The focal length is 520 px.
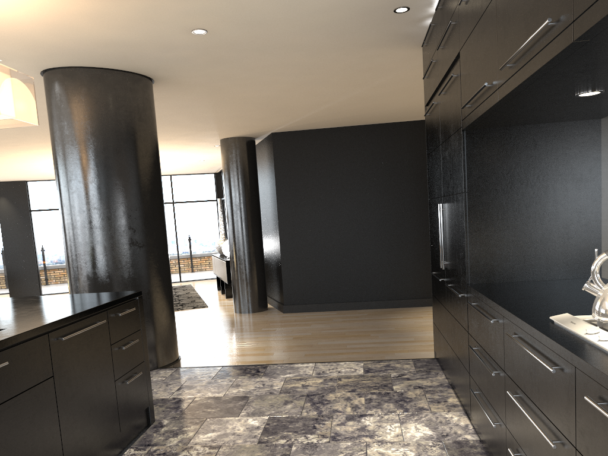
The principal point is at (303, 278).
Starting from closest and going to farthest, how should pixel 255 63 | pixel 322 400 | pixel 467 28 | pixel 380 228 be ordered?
pixel 467 28, pixel 322 400, pixel 255 63, pixel 380 228

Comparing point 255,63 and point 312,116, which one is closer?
point 255,63

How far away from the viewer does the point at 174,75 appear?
450 centimetres

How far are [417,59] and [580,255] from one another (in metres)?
2.54

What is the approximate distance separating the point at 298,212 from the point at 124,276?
3936mm

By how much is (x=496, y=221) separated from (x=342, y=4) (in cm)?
165

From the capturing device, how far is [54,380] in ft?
7.55

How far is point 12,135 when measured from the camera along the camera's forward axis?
264 inches

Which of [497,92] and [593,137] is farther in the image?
[593,137]

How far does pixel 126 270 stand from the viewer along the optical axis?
4.37m

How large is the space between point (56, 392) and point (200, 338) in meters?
4.41

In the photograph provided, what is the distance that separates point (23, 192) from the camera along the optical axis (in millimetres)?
12250

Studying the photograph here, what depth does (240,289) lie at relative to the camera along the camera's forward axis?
8.28 meters

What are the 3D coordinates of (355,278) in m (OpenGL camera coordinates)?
(0.79, -0.01, -7.94)

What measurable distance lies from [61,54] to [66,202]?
1104 millimetres

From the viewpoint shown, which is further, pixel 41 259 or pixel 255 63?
pixel 41 259

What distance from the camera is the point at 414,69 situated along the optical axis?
4.83m

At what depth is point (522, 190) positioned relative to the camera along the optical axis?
108 inches

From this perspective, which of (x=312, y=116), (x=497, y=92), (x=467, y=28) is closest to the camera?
(x=497, y=92)

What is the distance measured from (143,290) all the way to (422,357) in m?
2.73

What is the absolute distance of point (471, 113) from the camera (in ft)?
8.27

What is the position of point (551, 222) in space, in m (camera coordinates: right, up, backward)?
(1.30, 0.29, -2.76)

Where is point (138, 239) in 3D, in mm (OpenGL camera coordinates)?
(-1396, 326, -4426)
